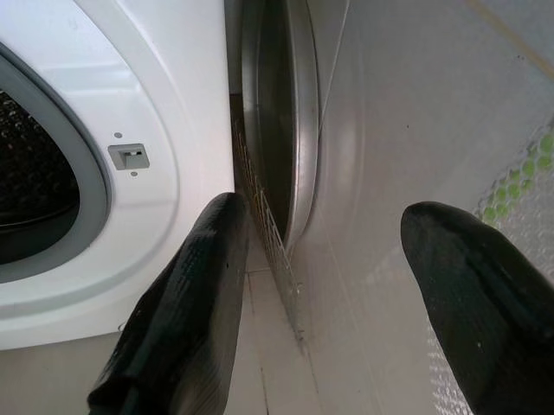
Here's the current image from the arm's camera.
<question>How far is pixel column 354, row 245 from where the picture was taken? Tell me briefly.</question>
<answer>Maybe 34.5 cm.</answer>
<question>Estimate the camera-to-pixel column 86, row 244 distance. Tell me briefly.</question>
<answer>35.0 cm.</answer>
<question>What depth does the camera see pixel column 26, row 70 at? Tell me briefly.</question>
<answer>Its depth is about 20.8 cm.</answer>
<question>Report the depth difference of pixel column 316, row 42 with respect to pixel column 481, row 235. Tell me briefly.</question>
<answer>Around 26.2 cm deeper.</answer>
